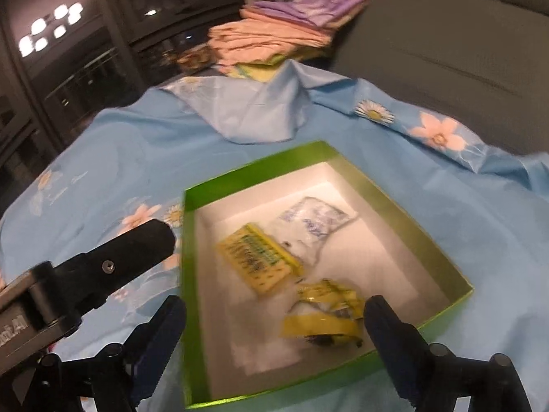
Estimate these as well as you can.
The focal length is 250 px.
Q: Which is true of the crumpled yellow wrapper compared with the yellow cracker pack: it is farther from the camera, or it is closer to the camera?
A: closer
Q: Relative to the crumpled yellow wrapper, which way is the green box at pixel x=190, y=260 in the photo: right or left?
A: left
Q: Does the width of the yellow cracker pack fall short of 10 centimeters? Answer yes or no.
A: yes
